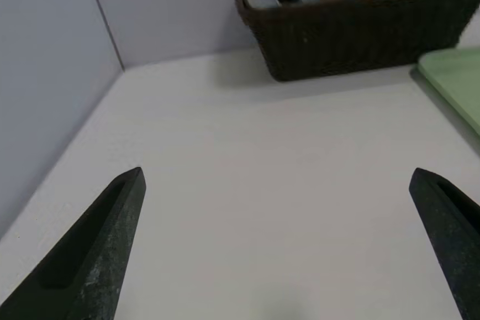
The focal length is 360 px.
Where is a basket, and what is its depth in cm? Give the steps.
Location: (328, 37)
Endpoints: (254, 35), (459, 35)
Size in pixels = 459 - 254 = 205 px
Physical size ≈ 24.4 cm
Depth = focal length × physical size / size in pixels = 360 × 24.4 / 205 = 42.8 cm
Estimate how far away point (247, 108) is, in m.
0.438
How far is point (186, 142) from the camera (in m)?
0.402
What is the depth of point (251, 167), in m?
0.344
